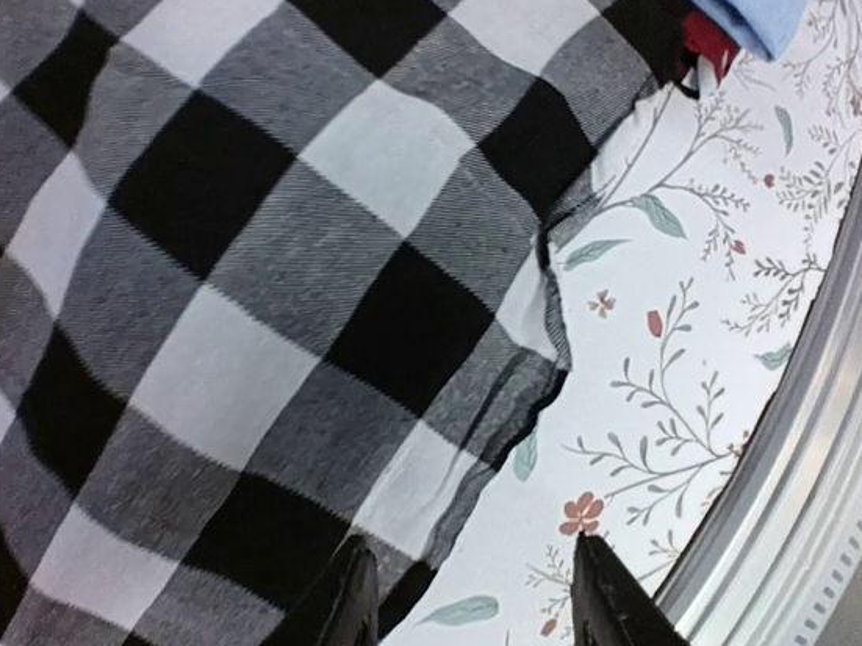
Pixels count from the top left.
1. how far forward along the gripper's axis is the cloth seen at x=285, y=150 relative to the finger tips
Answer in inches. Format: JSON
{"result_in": 2.8}
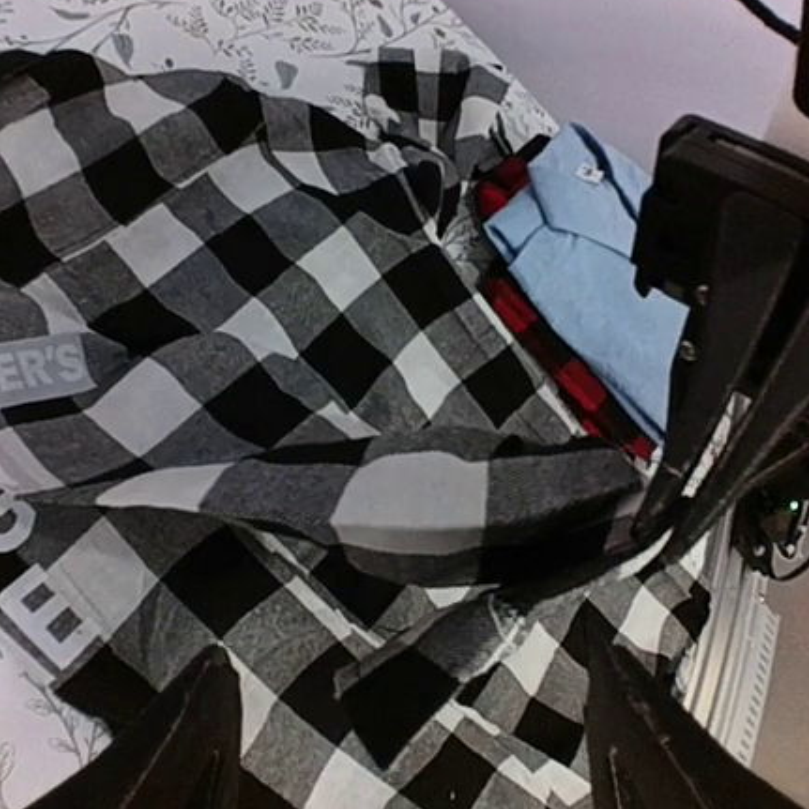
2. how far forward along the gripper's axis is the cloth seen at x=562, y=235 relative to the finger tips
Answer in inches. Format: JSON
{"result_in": 14.2}
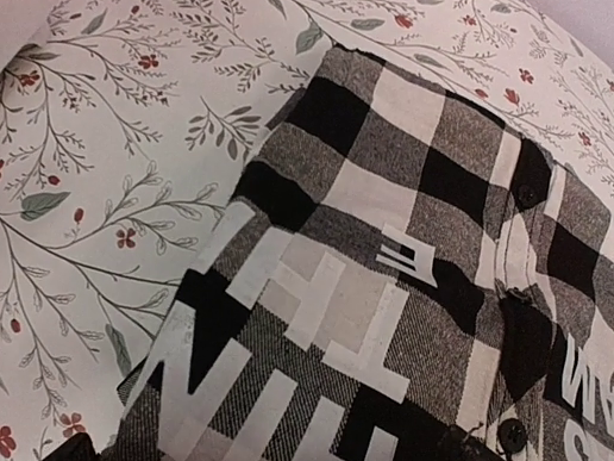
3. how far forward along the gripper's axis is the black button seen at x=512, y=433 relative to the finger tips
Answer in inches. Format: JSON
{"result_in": 0.4}
